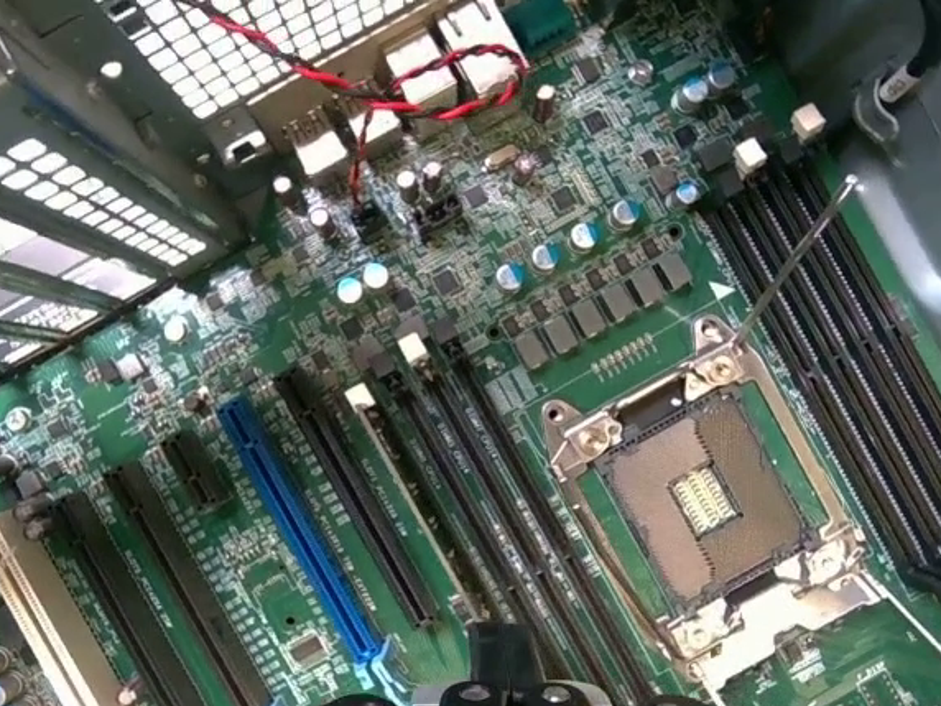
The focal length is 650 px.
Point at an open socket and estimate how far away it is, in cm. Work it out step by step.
Pixel: (708, 502)
Edges: (604, 561), (810, 447)
Span in the image = sqrt((810 - 604)^2 + (561 - 447)^2) = 235 px
Real span ≈ 7.6 cm
Depth = focal length * real span / span in the image = 650 * 7.6 / 235 = 21.0 cm
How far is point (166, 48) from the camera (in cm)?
13.9
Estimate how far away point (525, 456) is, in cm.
20.9
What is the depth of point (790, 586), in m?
0.203
